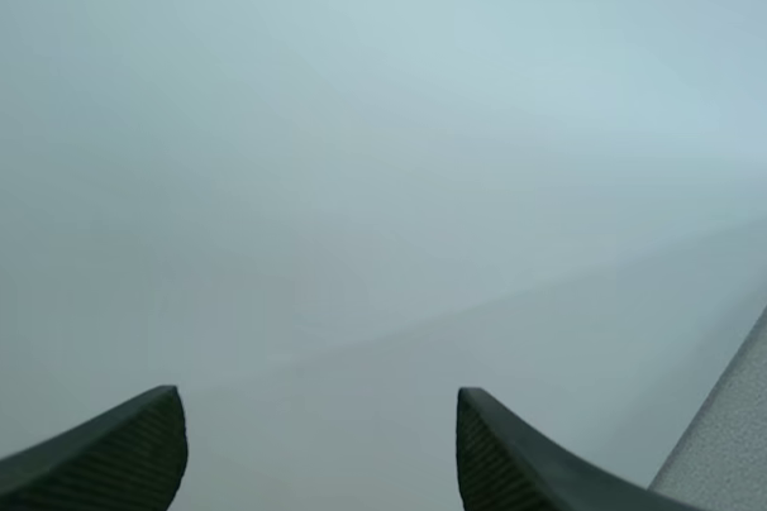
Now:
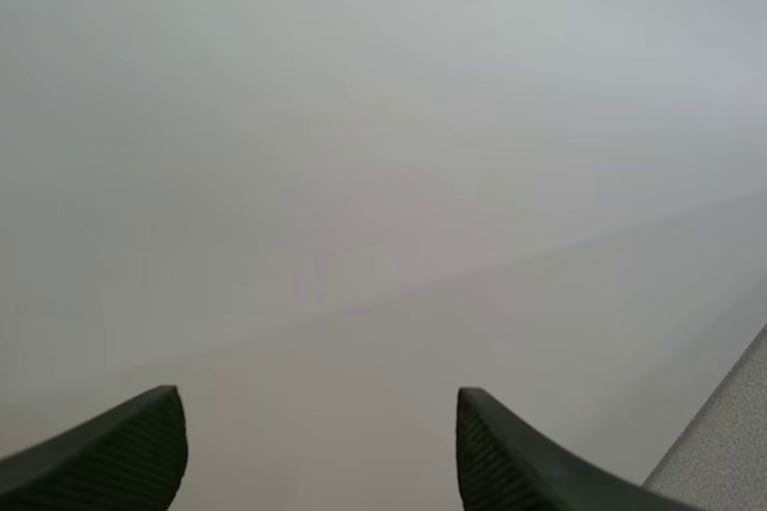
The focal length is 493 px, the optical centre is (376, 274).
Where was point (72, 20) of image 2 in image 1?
[4, 64]
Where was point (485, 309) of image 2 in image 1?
[450, 358]
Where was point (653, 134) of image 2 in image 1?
[611, 179]
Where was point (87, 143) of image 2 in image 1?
[19, 192]
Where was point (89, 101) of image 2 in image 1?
[21, 148]
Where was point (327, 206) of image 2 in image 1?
[281, 256]
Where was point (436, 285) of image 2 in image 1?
[398, 335]
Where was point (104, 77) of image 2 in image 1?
[39, 123]
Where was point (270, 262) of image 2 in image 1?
[221, 315]
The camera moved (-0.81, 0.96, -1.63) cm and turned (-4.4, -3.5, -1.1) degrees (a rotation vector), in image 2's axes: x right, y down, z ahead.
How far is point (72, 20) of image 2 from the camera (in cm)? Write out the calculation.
Match in image 1: (4, 64)
Lens distortion: small
Without the rotation = (4, 64) rotated by (4.4, 3.5, 1.1) degrees = (41, 21)
Parallax in x = 41 - 72 = -31 px
Pixels from centre = 41 - 376 = -335 px
Depth = (focal length * move right - pixels from centre * move ahead) / parallax = (493 * (-0.81) - (-335) * (-1.63)) / (-31) = (-399.33 - 546.05) / (-31) = -945.38 / (-31) = 30.5 cm
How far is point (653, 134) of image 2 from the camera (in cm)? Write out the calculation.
Match in image 1: (611, 179)
Lens distortion: small
Without the rotation = (611, 179) rotated by (4.4, 3.5, 1.1) degrees = (656, 140)
Parallax in y = 140 - 134 = 6 px, too small to triangulate
Depth by eye ≈ 34.9 cm
